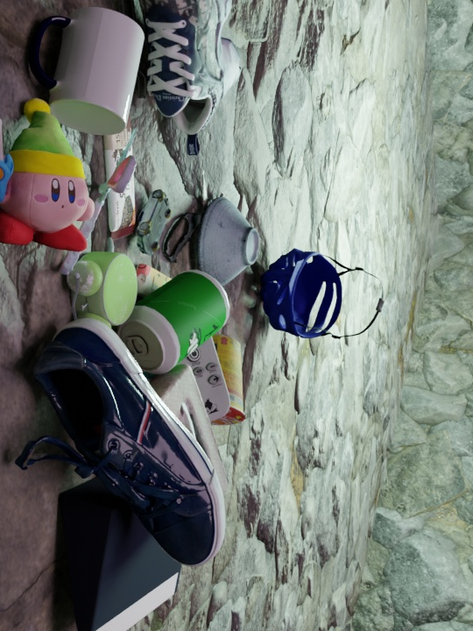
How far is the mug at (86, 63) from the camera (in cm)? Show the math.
Edge pixels: (87, 7), (87, 133)
Real span across the view ≈ 12.4 cm
Apparent span = 133 - 7 = 126 px
Focal length ≈ 800 px
Distance = focal length * real span / apparent span = 800 * 12.4 / 126 = 78.7 cm
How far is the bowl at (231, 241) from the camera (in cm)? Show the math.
Edge pixels: (224, 196), (224, 285)
Real span across the view ≈ 12.9 cm
Apparent span = 285 - 196 = 89 px
Distance = focal length * real span / apparent span = 800 * 12.9 / 89 = 116.0 cm
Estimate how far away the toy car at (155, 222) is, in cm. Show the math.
Edge pixels: (163, 191), (140, 251)
Real span across the view ≈ 7.9 cm
Apparent span = sqrt((163 - 140)^2 + (251 - 191)^2) = 64 px
Distance = focal length * real span / apparent span = 800 * 7.9 / 64 = 98.8 cm
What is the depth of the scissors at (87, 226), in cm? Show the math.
Edge pixels: (116, 134), (66, 275)
Real span across the view ≈ 15.3 cm
Apparent span = sqrt((116 - 66)^2 + (275 - 134)^2) = 150 px
Distance = focal length * real span / apparent span = 800 * 15.3 / 150 = 81.6 cm
